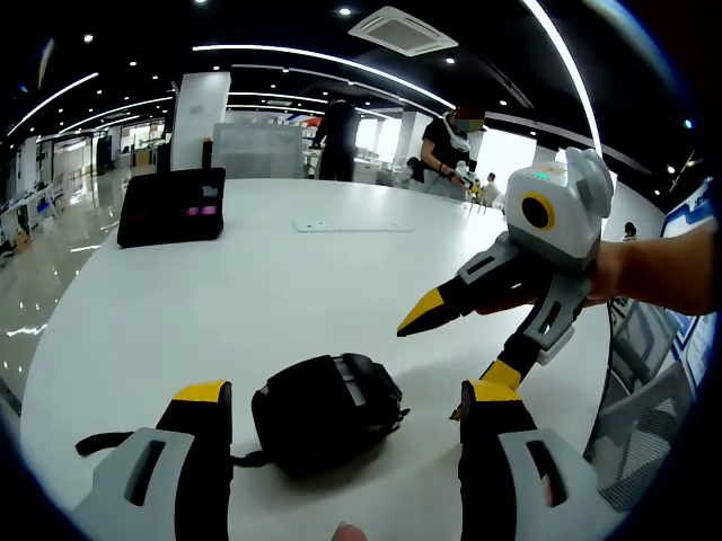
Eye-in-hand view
Point (521,223) sits 13.5 cm from the camera.
From where the picture was taken, point (464,331) is about 29.4 cm away.
The distance separating point (343,80) and point (281,319) is roughly 547.7 cm.
The range from the camera to point (235,113) is 458.6 cm.
The distance from the camera to point (316,273) comes out to 35.7 cm.
The distance of point (464,331) from point (521,223) is about 19.8 cm.
The real-world distance between point (316,273) and point (235,113) is approximately 668.7 cm.
The estimated depth of point (343,80) from the camera is 382.5 cm.
